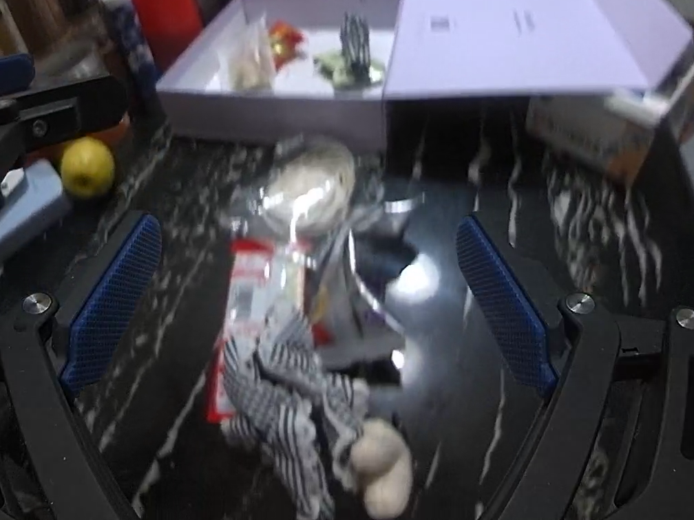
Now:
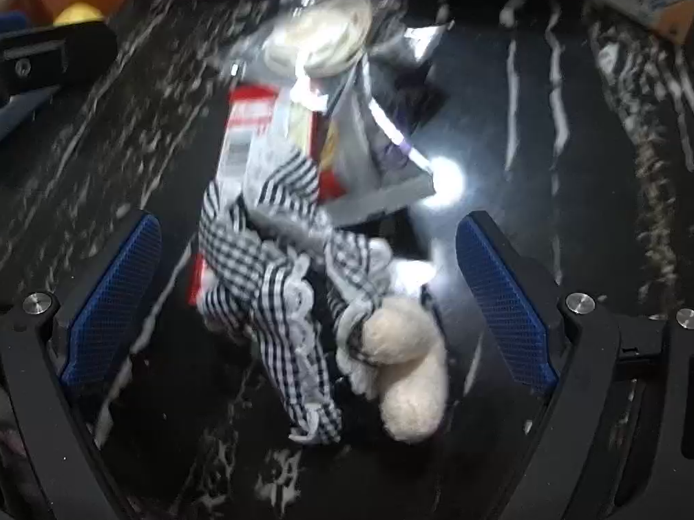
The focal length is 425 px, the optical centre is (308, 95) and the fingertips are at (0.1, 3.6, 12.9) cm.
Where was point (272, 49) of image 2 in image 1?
[270, 208]
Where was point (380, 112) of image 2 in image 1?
[362, 284]
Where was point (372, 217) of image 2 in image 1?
[354, 362]
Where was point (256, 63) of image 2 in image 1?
[256, 221]
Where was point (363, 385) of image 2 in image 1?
[350, 484]
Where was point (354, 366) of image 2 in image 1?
[344, 472]
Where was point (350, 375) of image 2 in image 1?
[341, 478]
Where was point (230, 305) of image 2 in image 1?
[251, 431]
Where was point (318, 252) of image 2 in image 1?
[317, 399]
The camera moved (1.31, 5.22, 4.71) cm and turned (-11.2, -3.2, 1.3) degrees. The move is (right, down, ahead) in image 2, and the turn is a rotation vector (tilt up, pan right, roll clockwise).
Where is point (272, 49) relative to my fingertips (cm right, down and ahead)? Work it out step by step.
Match in image 1: (270, 208)
Lens distortion: small
With the camera's turn undone = (270, 208) rotated by (11.2, 3.2, -1.3) degrees = (296, 123)
Disparity in y = 123 - 49 = 74 px
Pixels from centre = 123 - 95 = 28 px
Depth = (focal length × move down - pixels from centre × move ahead) / disparity = (425 × 5.22 - 28 × 4.71) / 74 = (2218.5 - 131.88) / 74 = 2086.62 / 74 = 28.2 cm
Right of the camera = (x - centre x) × depth / focal length = (272 - 308) × 28.2 / 425 = -2.4 cm
Down from the camera = (y - centre y) × depth / focal length = (49 - 95) × 28.2 / 425 = -3.1 cm
From the fingertips = (right, down, depth) - fingertips = (-2.4, -3.1, 28.2) - (0.1, 3.6, 12.9) = (-2.5, -6.7, 15.3) cm
Would the fingertips close on that exact spot? no
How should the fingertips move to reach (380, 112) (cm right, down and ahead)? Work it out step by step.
Match in image 1: (362, 284)
Lens distortion: too large to triangulate
Depth ≈ 18.6 cm
Right of the camera = (x - centre x) × depth / focal length = (380 - 308) × 18.6 / 425 = 3.2 cm
Down from the camera = (y - centre y) × depth / focal length = (112 - 95) × 18.6 / 425 = 0.7 cm
From the fingertips = (right, down, depth) - fingertips = (3.2, 0.7, 18.6) - (0.1, 3.6, 12.9) = (3.1, -2.9, 5.7) cm
Would the fingertips close on that exact spot? no
